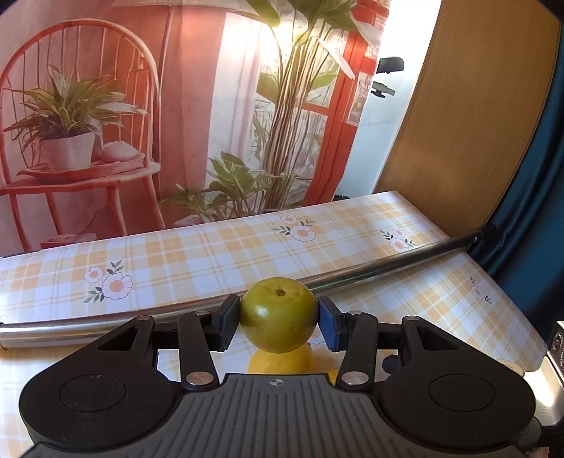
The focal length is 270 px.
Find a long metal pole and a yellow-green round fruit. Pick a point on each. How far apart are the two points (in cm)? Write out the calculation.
Long metal pole: pixel (69, 331), depth ≈ 18.0 cm
Yellow-green round fruit: pixel (279, 309), depth ≈ 13.1 cm
Difference in the image plane ≈ 20.3 cm
Depth difference = 18.0 − 13.1 = 4.9 cm
Distance = √(difference in the image plane² + depth difference²) = √(20.3² + 4.9²) = 20.9 cm
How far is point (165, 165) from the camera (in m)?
0.551
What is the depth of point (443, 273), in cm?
38.2
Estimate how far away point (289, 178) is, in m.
0.678
